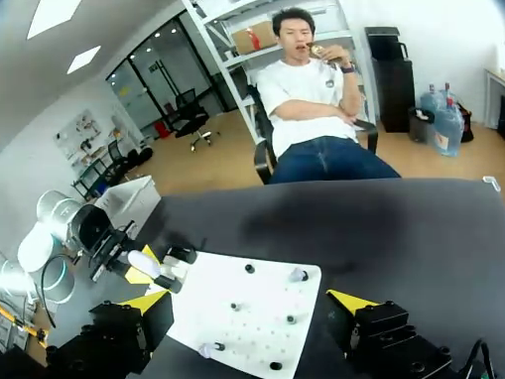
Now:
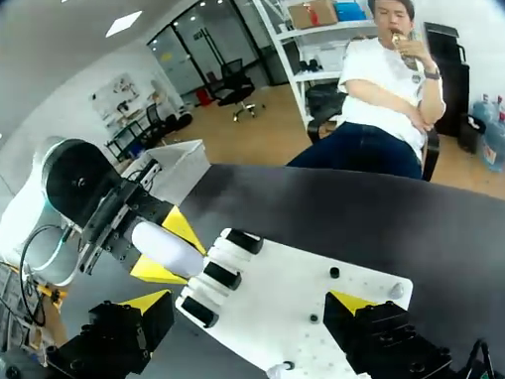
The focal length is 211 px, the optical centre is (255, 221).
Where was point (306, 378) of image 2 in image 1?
[234, 357]
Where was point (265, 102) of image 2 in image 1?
[219, 129]
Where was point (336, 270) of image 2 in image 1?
[250, 266]
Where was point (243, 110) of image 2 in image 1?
[199, 139]
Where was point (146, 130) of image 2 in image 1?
[109, 167]
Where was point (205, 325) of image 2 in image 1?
hidden
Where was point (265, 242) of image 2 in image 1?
[197, 253]
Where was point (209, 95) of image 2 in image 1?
[167, 127]
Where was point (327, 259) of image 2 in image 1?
[247, 259]
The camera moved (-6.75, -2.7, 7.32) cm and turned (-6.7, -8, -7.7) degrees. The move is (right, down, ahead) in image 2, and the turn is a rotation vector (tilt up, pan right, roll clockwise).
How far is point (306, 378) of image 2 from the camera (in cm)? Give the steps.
Same point in image 1: (234, 357)
Lens distortion: too large to triangulate
Depth by eye ≈ 17.3 cm
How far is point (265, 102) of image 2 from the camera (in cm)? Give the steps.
Same point in image 1: (219, 129)
Lens distortion: too large to triangulate
Depth by eye ≈ 291.5 cm
